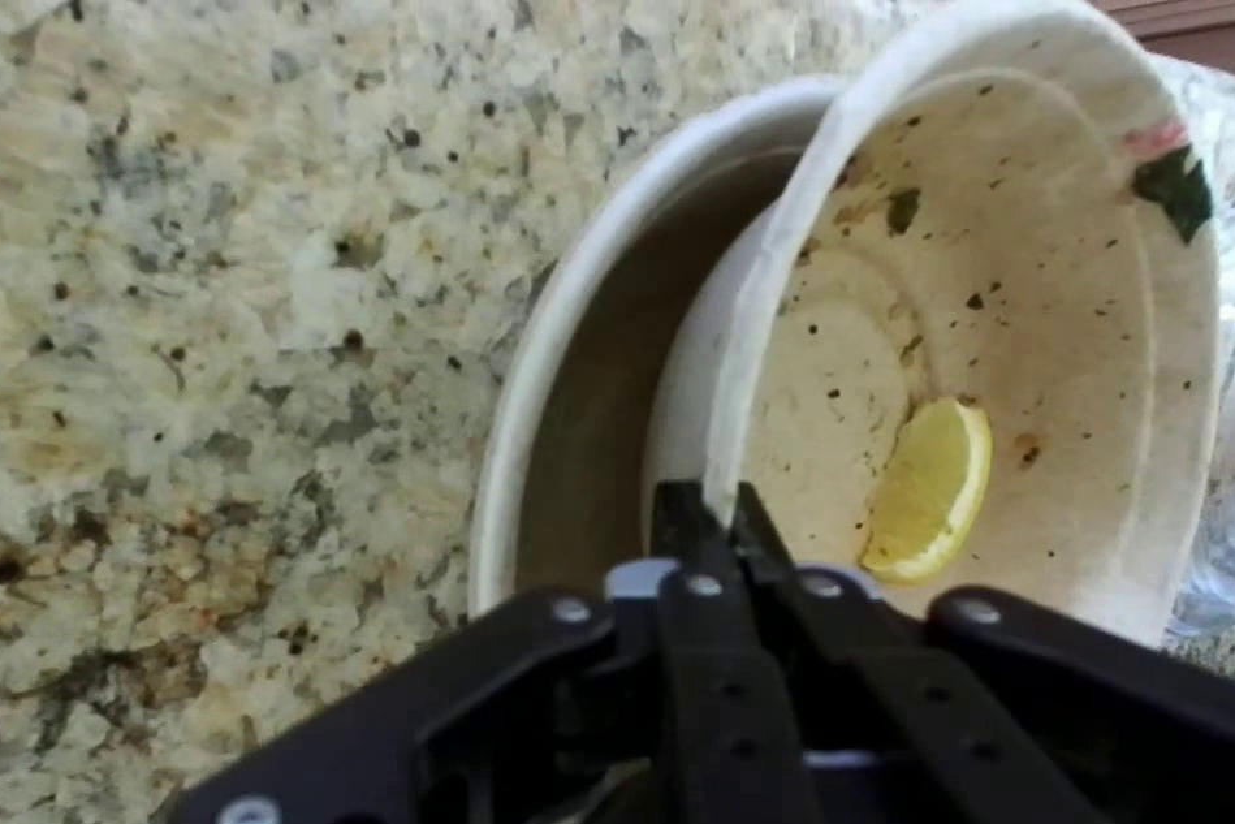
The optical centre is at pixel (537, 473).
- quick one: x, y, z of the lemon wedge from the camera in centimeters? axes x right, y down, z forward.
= [11.3, 0.8, 27.5]
